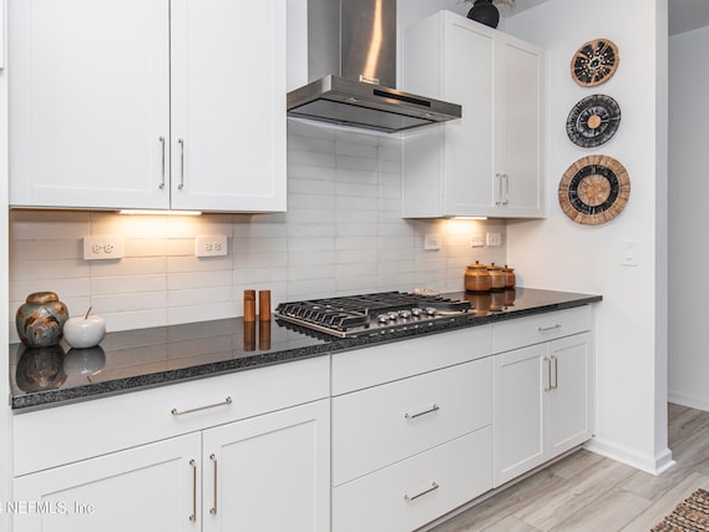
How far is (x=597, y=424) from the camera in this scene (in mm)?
2971

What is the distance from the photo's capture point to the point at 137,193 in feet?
5.37

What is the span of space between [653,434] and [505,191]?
61.2 inches

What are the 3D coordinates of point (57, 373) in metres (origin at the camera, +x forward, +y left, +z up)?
(1.37, 0.80, -0.29)

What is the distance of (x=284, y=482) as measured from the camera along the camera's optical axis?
5.43ft

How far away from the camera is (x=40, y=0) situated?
4.75 ft

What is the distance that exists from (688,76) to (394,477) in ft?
12.0

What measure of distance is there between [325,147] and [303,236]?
1.49 ft

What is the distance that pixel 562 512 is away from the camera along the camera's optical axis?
233cm

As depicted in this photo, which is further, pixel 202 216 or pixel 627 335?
pixel 627 335

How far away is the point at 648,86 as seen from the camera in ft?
8.90

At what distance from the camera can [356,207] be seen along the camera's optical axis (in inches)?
103

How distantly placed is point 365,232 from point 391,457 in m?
1.17

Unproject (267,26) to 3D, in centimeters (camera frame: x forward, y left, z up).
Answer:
(189, 33, 90)

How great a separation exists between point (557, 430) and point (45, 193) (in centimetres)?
259

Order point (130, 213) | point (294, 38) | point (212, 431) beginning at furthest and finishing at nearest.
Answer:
point (294, 38)
point (130, 213)
point (212, 431)

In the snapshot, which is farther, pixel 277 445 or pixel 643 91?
pixel 643 91

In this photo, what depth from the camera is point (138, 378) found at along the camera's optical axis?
1.35 m

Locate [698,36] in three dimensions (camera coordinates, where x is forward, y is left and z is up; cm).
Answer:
(365, -249, 166)

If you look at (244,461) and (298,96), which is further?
(298,96)

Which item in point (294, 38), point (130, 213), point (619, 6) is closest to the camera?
point (130, 213)

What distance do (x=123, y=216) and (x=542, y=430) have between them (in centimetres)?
223

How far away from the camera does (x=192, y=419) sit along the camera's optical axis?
1.46m
